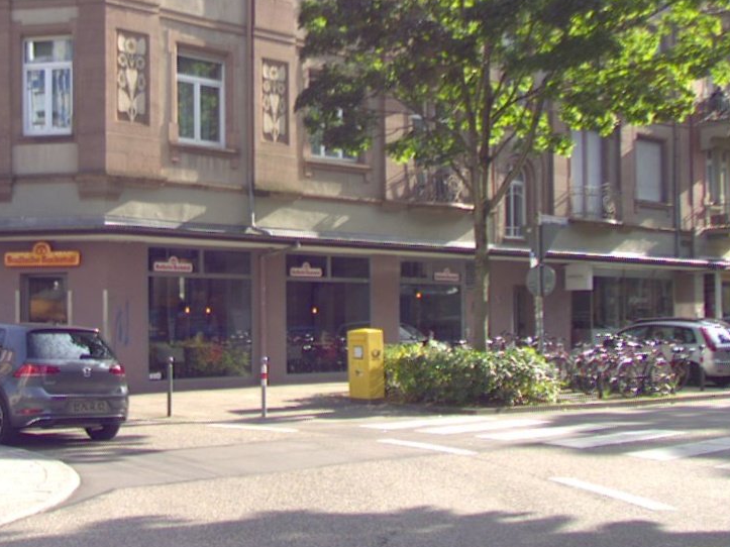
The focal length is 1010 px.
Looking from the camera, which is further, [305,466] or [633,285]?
[633,285]

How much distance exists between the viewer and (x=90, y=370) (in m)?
11.0

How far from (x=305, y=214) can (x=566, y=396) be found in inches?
264

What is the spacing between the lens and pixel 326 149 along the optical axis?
71.2ft

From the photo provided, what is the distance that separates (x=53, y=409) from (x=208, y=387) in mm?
10416

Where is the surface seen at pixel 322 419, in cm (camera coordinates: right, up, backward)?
(-73, -233, -1681)

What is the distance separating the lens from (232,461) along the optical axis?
10.7m

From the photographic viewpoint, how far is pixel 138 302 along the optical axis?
19.7 m

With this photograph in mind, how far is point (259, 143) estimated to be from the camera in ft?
73.4

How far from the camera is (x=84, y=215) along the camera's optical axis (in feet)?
63.4

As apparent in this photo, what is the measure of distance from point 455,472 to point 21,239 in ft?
35.1

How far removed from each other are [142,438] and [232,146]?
33.6 ft

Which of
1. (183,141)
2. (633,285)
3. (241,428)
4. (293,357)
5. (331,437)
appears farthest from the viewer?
(633,285)

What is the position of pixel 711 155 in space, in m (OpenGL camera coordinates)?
(11.45, 3.88, -38.39)

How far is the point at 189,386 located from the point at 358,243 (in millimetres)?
6143

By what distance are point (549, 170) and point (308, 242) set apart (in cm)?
1145

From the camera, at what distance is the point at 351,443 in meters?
13.0

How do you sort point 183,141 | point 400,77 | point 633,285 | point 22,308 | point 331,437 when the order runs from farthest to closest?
1. point 633,285
2. point 183,141
3. point 22,308
4. point 400,77
5. point 331,437

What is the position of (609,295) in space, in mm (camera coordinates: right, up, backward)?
(8259, -769, -38404)

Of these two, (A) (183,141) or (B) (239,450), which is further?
(A) (183,141)

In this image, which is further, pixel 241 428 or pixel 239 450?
pixel 241 428

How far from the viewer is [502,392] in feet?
63.0

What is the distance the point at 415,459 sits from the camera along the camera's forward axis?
11474 mm
